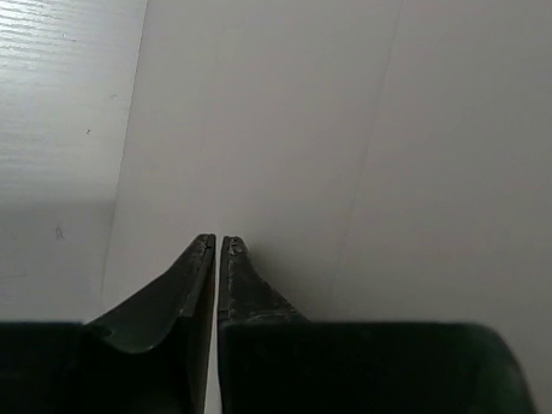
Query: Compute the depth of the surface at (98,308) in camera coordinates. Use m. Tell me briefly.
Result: Roughly 0.250 metres.
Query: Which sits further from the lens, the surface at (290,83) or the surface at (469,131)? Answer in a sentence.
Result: The surface at (290,83) is further away.
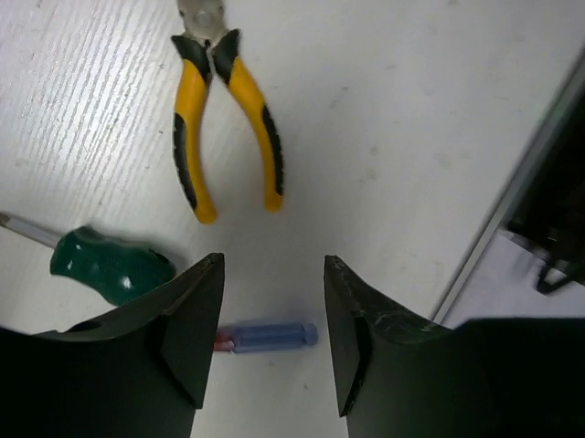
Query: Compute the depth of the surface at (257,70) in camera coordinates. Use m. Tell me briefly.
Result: Roughly 0.198 metres.
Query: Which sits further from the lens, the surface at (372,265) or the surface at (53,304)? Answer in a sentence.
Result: The surface at (372,265) is further away.
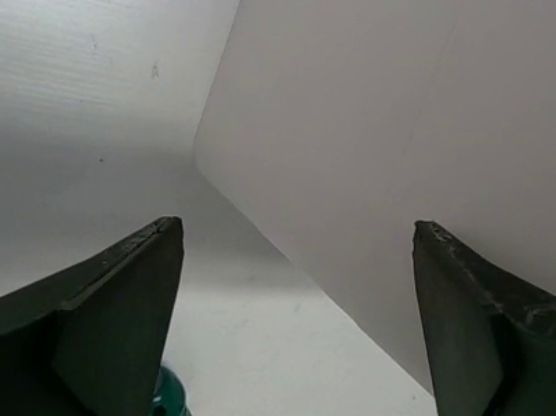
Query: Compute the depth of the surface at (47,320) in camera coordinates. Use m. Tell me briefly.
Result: Roughly 0.083 metres.
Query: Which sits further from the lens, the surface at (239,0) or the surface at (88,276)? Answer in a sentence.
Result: The surface at (239,0) is further away.
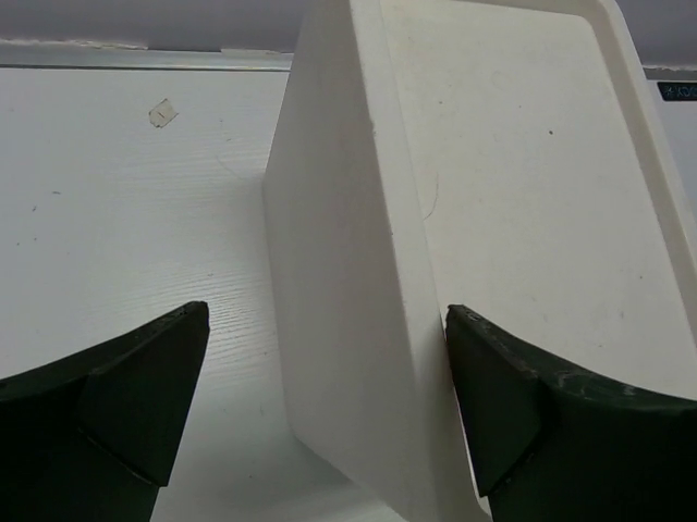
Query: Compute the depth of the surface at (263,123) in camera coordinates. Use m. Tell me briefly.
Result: Roughly 0.450 metres.
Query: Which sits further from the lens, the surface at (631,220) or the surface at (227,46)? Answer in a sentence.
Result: The surface at (227,46) is further away.
